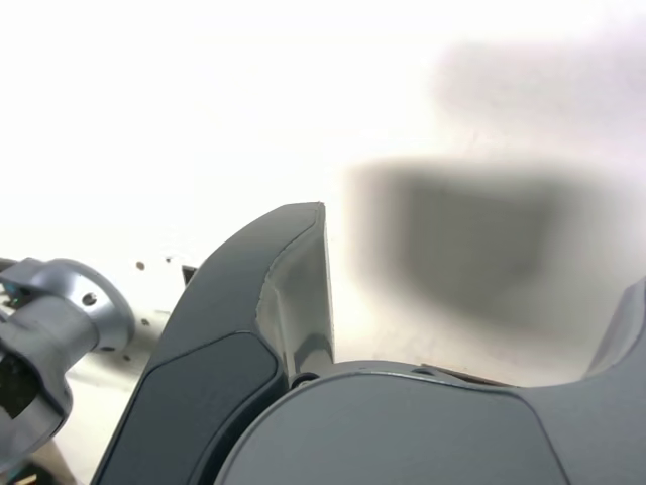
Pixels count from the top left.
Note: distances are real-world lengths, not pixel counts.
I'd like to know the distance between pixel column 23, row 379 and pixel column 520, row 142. About 37.3 centimetres apart.
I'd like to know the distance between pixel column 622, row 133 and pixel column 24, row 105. About 36.4 centimetres apart.
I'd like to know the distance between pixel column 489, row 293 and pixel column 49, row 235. About 35.4 centimetres apart.
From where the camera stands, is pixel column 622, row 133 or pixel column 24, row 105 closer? Closer: pixel column 622, row 133
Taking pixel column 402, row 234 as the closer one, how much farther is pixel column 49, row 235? Approximately 10.0 centimetres.
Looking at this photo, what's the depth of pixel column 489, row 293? About 24.1 centimetres.
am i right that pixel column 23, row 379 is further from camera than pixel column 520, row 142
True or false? true
